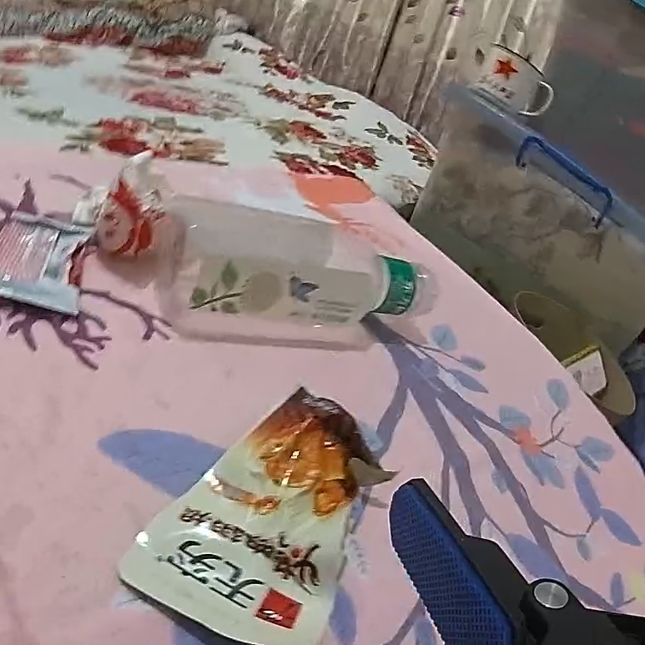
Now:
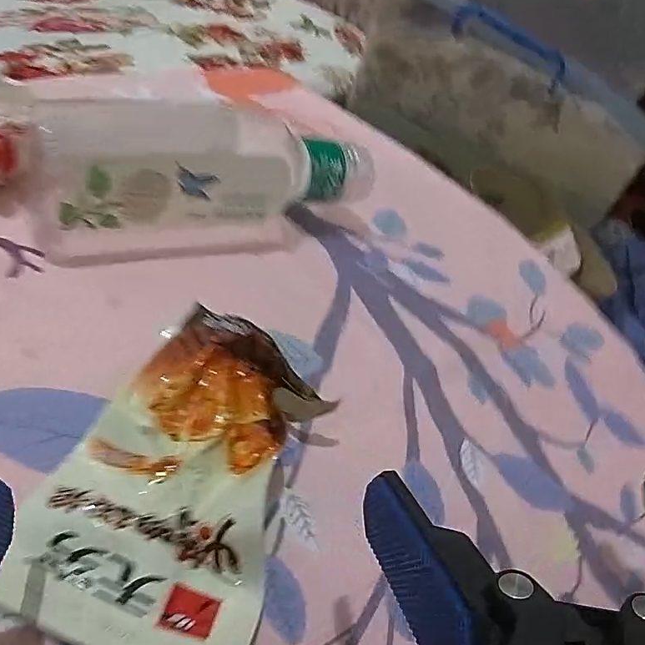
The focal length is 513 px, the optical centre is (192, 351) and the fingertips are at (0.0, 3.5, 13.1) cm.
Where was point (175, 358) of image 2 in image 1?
[281, 424]
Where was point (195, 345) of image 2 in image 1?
[296, 417]
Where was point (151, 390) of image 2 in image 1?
[261, 445]
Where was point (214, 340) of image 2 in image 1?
[311, 415]
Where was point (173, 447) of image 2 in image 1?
[274, 490]
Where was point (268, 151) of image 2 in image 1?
[357, 267]
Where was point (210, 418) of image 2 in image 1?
[304, 472]
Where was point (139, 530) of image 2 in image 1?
[248, 545]
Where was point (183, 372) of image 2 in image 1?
[286, 435]
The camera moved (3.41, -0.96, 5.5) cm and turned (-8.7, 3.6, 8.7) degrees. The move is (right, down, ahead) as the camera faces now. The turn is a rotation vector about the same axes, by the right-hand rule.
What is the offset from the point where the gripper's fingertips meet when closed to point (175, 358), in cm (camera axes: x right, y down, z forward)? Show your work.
In image 1: (281, 424)
Lens distortion: small
With the camera's turn undone = (281, 424) rotated by (8.7, -3.6, -8.7) degrees = (252, 334)
Parallax in x = 252 − 175 = 77 px
Pixels from centre = 252 − 192 = 60 px
Depth = (focal length × move right − pixels from centre × move ahead) ÷ parallax = (513 × 3.41 − 60 × 5.5) ÷ 77 = (1749.33 − 330) ÷ 77 = 1419.33 ÷ 77 = 18.4 cm
Right of the camera = (x − centre x) × depth ÷ focal length = (175 − 192) × 18.4 ÷ 513 = -0.6 cm
Down from the camera = (y − centre y) × depth ÷ focal length = (358 − 351) × 18.4 ÷ 513 = 0.3 cm
Offset = (right, down, depth) − fingertips = (-0.6, 0.3, 18.4) − (0.0, 3.5, 13.1) = (-0.6, -3.2, 5.3) cm
Would closing now pinch that exact spot? no
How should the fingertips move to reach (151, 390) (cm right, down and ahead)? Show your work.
In image 1: (261, 445)
Lens distortion: small
With the camera's turn undone = (261, 445) rotated by (8.7, -3.6, -8.7) degrees = (235, 357)
Parallax in x = 235 − 151 = 84 px
Pixels from centre = 235 − 192 = 43 px
Depth = (focal length × move right − pixels from centre × move ahead) ÷ parallax = (513 × 3.41 − 43 × 5.5) ÷ 84 = (1749.33 − 236.5) ÷ 84 = 1512.83 ÷ 84 = 18.0 cm
Right of the camera = (x − centre x) × depth ÷ focal length = (151 − 192) × 18.0 ÷ 513 = -1.4 cm
Down from the camera = (y − centre y) × depth ÷ focal length = (390 − 351) × 18.0 ÷ 513 = 1.4 cm
Offset = (right, down, depth) − fingertips = (-1.4, 1.4, 18.0) − (0.0, 3.5, 13.1) = (-1.4, -2.1, 4.9) cm
Would closing now pinch that exact spot? no
